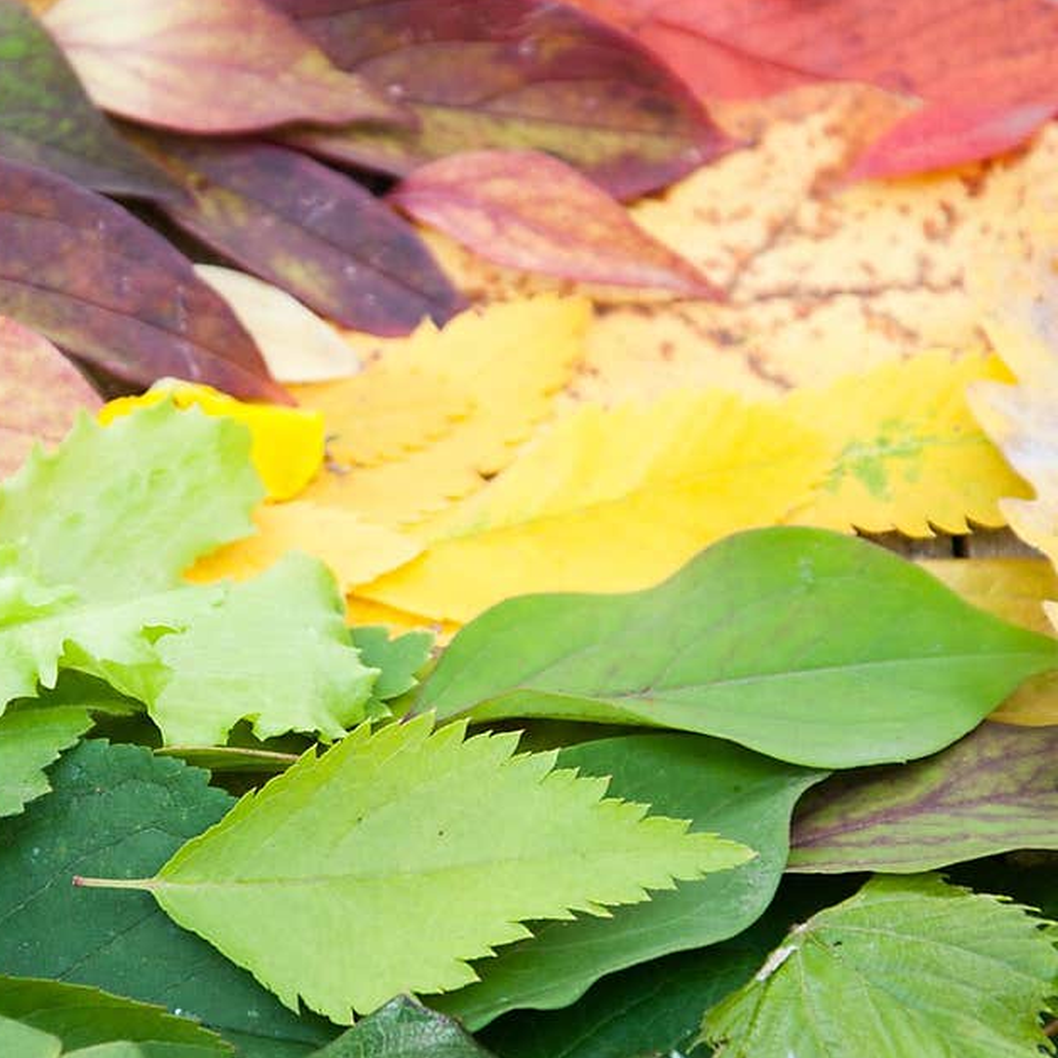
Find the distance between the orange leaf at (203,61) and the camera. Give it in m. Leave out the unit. 0.317
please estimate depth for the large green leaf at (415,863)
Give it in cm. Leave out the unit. 25.9
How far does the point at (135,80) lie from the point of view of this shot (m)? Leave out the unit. 0.316
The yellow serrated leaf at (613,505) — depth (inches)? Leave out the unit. 11.6
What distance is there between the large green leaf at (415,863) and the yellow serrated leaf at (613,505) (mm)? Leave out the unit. 52
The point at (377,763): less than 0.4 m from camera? Yes
